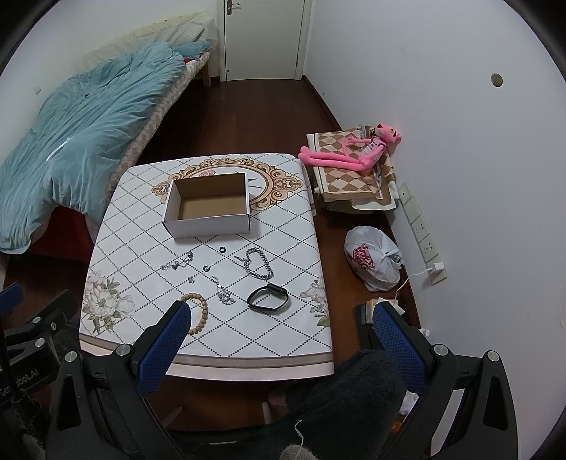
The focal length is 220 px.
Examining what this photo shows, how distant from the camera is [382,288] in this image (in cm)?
84.4

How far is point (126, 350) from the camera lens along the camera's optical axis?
63 millimetres

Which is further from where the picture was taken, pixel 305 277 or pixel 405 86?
pixel 405 86

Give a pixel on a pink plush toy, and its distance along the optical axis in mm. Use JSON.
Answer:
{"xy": [348, 164], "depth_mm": 924}

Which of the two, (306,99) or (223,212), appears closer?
(223,212)

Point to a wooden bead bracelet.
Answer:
(200, 311)

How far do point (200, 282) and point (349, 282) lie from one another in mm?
670

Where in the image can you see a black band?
(267,298)

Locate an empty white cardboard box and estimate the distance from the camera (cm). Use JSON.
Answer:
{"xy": [209, 205], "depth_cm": 49.8}

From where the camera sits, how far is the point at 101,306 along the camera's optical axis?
0.351 m

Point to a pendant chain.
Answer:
[222,291]

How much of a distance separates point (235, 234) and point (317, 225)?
623mm

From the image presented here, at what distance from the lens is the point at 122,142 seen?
21.23 inches

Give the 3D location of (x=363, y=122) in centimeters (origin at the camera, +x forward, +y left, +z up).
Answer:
(106.7, -47.2, 68.6)

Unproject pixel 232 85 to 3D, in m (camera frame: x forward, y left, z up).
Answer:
(1.881, 0.525, 1.678)

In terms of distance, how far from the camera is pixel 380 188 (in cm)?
89.1

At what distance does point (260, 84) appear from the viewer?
192.6cm

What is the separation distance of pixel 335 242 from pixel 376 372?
72.0cm

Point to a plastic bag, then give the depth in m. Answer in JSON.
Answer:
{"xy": [371, 258], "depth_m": 0.761}

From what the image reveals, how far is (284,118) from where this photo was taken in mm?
1539

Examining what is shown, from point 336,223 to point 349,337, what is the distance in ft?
1.748

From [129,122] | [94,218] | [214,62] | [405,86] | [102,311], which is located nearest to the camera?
[102,311]

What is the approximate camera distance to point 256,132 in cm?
140.9
